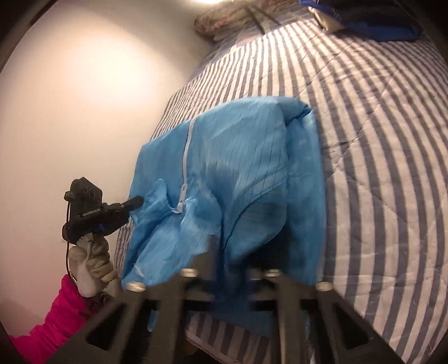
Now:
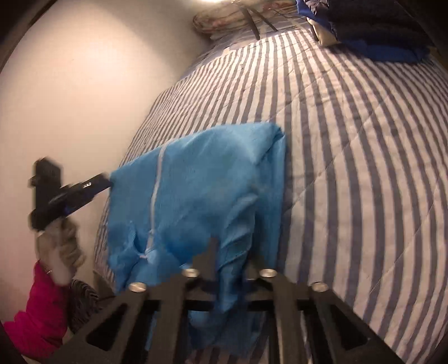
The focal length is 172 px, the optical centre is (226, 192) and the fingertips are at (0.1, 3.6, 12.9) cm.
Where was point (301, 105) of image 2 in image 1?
[321, 84]
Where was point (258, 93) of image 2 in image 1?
[277, 79]
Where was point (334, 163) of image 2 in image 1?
[363, 130]
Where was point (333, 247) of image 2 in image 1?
[379, 206]
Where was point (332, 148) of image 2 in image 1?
[359, 117]
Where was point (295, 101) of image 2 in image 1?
[315, 82]
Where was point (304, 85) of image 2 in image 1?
[320, 67]
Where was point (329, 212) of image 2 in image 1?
[369, 174]
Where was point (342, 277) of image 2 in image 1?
[393, 237]
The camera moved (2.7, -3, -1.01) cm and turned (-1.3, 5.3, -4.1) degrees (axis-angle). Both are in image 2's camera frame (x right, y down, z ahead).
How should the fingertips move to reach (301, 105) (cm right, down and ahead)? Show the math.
Match in image 1: (321, 84)
Lens distortion: too large to triangulate
Depth ≈ 20.9 cm
Right of the camera ≈ 10.9 cm
Down from the camera ≈ -12.6 cm
Offset = (right, down, depth) − fingertips = (10.9, -12.6, 20.9) − (0.1, 3.6, 12.9) = (10.8, -16.2, 8.0) cm
Between the fingers? no
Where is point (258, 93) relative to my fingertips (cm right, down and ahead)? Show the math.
Match in image 1: (277, 79)
Lens distortion: too large to triangulate
Depth ≈ 27.1 cm
Right of the camera ≈ 5.8 cm
Down from the camera ≈ -17.8 cm
Offset = (right, down, depth) − fingertips = (5.8, -17.8, 27.1) − (0.1, 3.6, 12.9) = (5.7, -21.4, 14.2) cm
Between the fingers? no
